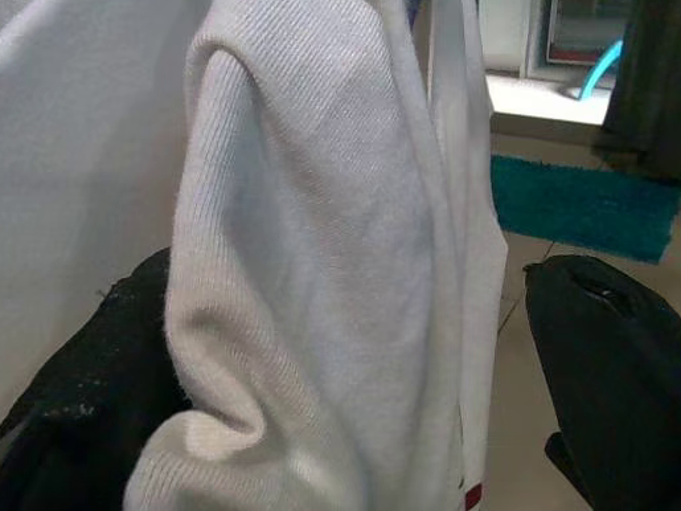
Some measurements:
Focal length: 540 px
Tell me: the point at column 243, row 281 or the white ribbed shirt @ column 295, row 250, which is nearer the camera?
point at column 243, row 281

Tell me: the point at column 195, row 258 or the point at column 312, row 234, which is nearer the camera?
point at column 195, row 258

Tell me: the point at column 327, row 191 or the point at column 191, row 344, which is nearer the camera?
point at column 191, row 344

